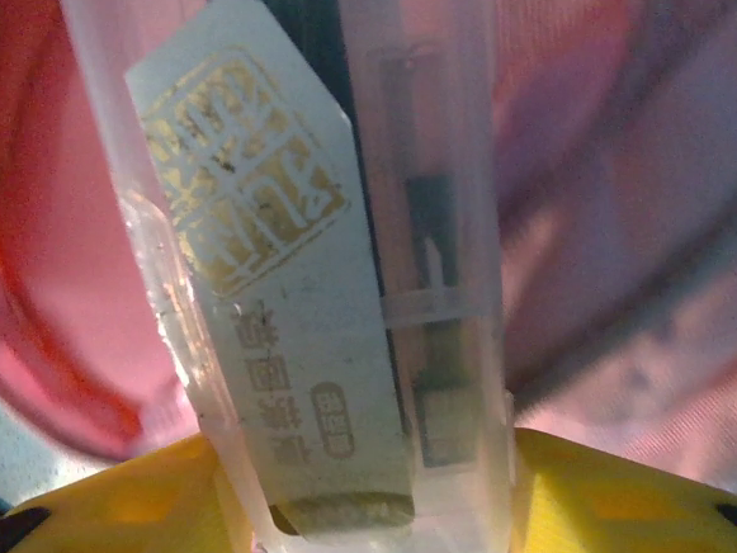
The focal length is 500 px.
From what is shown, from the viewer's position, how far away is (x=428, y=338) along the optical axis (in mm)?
65

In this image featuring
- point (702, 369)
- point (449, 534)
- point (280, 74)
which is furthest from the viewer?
point (702, 369)

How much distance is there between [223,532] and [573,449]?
5.5 centimetres

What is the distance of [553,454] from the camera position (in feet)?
0.255

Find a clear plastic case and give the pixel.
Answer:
[332,278]

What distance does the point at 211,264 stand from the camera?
2.45 inches

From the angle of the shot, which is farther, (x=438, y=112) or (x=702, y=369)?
(x=702, y=369)

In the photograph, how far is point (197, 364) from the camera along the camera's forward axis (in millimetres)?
71

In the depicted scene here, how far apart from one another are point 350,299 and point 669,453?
0.166 metres

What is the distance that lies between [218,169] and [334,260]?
0.057 feet

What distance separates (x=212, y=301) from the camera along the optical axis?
64 mm

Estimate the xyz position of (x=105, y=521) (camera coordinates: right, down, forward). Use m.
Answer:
(-0.033, 0.031, 0.063)

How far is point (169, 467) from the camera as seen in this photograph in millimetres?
75

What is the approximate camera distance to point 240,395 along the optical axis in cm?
6.8

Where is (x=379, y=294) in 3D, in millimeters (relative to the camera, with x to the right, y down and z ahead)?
(1, 2, 63)

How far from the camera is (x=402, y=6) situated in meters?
0.057

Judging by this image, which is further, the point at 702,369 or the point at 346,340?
the point at 702,369
